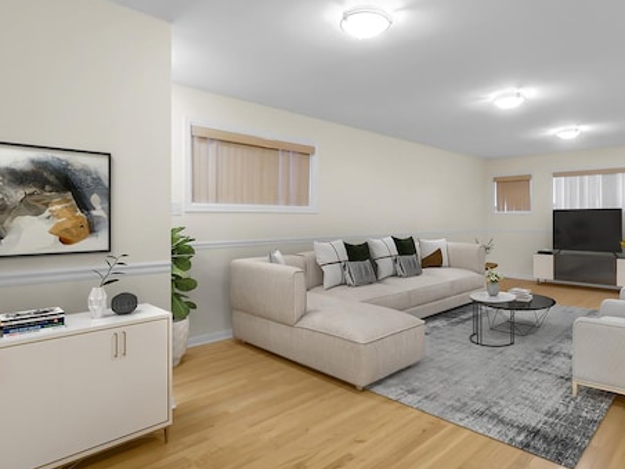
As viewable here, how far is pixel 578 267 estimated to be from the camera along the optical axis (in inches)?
267

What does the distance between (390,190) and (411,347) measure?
3.41 meters

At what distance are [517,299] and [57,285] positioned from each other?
3.85 m

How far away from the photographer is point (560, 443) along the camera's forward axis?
223 centimetres

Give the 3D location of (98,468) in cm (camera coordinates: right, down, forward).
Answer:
(-106, 117, 220)

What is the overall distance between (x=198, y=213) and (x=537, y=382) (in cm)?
331

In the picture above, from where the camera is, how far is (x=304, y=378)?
3.27m

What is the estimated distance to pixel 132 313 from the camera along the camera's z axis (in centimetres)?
243

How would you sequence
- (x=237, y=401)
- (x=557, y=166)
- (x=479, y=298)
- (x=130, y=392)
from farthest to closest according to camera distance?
(x=557, y=166) > (x=479, y=298) > (x=237, y=401) > (x=130, y=392)

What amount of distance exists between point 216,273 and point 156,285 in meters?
1.40

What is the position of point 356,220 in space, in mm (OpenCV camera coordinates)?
(632, -205, 5723)

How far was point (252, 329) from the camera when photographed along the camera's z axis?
155 inches

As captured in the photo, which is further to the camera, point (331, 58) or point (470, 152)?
point (470, 152)

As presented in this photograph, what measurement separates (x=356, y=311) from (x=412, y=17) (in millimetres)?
2235

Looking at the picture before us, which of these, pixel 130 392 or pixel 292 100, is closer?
pixel 130 392

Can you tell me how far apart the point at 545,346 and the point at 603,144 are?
15.0ft

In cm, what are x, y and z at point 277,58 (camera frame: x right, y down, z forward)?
(-28, -143, 329)

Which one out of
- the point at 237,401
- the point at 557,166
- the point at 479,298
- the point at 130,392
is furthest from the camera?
the point at 557,166

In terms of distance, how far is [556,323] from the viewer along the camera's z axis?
462cm

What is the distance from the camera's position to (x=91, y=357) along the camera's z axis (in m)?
2.16

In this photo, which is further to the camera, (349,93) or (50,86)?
(349,93)

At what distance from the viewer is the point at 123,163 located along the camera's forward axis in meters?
2.68

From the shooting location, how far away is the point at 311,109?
4.78m
